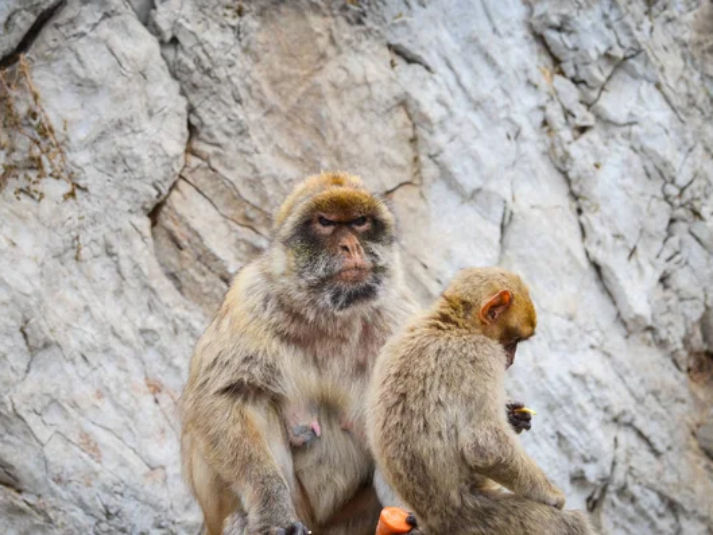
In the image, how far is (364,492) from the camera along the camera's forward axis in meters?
4.26

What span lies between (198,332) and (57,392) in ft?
2.97

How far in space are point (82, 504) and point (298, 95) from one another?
287 cm

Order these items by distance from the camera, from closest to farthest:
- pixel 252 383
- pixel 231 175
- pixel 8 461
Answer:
pixel 252 383, pixel 8 461, pixel 231 175

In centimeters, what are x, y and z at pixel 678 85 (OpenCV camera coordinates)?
(229, -129, 724)

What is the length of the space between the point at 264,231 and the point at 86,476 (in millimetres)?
1852

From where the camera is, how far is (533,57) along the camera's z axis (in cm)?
702

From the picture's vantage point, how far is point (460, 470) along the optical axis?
350cm

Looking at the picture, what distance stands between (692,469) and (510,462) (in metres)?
3.88

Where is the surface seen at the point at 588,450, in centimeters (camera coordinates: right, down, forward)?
(150, 118, 659)

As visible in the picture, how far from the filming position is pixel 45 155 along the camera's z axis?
5.91 metres

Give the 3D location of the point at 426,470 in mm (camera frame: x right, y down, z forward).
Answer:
(239, 694, 3476)

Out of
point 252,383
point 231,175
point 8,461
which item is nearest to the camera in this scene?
point 252,383

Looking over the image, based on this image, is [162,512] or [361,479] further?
[162,512]

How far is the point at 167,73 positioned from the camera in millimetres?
6420

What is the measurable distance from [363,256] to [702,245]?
3821 millimetres

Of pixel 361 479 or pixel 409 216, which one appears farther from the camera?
pixel 409 216

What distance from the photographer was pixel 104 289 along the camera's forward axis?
5976mm

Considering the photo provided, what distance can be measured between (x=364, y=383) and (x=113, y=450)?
211cm

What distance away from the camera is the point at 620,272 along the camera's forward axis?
22.6 feet

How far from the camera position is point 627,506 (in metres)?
6.69

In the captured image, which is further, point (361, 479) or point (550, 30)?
point (550, 30)

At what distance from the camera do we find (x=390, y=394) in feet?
11.8
